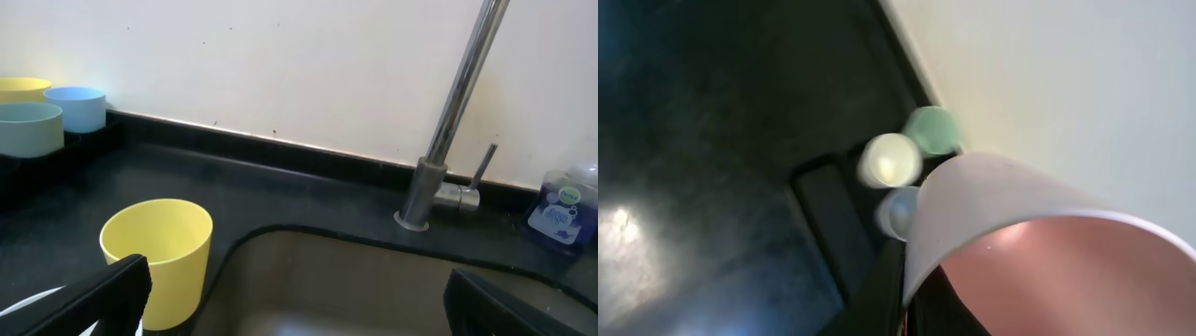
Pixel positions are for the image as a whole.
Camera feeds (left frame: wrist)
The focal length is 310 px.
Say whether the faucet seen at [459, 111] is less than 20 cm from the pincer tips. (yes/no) No
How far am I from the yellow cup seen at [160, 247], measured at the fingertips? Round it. 0.21 m
